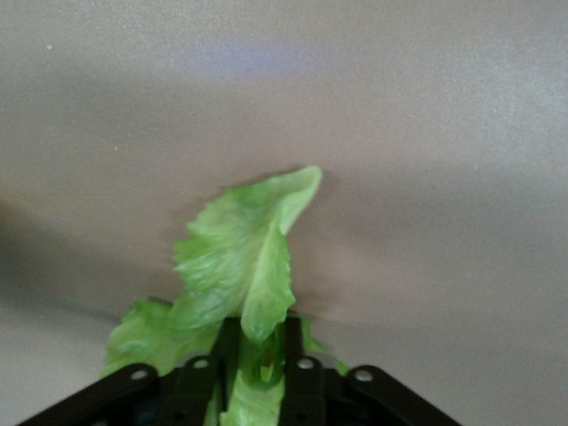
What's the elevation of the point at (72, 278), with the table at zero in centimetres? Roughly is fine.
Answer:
0
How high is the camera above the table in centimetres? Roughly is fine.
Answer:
14
